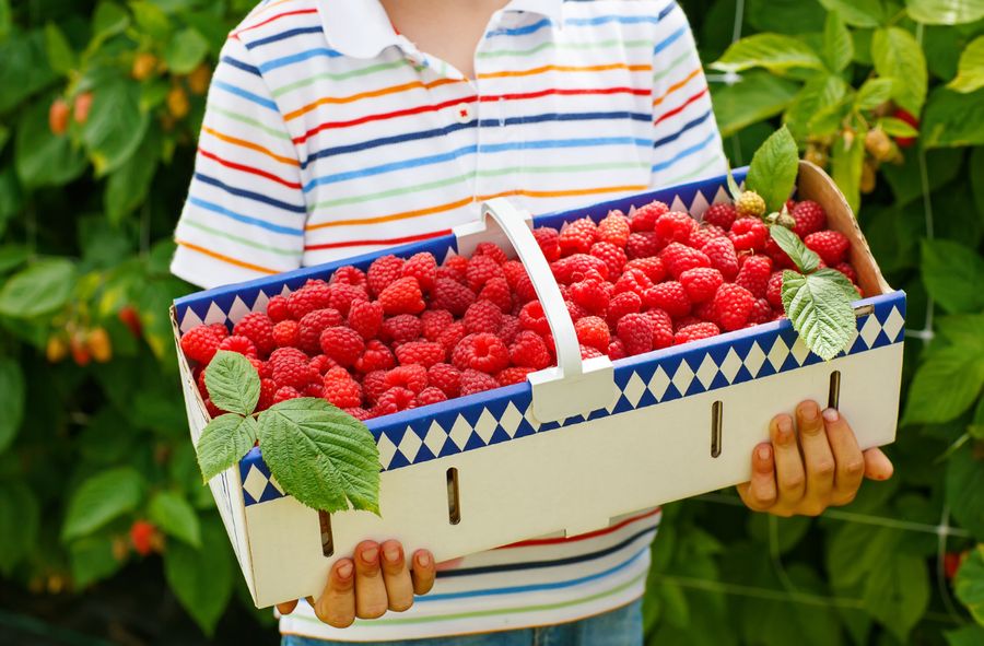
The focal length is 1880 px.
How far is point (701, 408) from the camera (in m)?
0.987
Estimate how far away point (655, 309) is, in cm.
99.3
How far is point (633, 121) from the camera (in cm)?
111.3
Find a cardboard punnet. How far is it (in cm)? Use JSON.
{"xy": [560, 414], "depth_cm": 94.9}
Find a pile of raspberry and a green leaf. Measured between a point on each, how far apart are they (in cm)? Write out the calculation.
Pile of raspberry: at (503, 309), depth ≈ 100.4 cm
Green leaf: at (320, 455), depth ≈ 89.6 cm
Difference in the image plane ≈ 11.2 cm
Depth difference = 100.4 − 89.6 = 10.8 cm
Straight-line distance = √(difference in the image plane² + depth difference²) = √(11.2² + 10.8²) = 15.6 cm
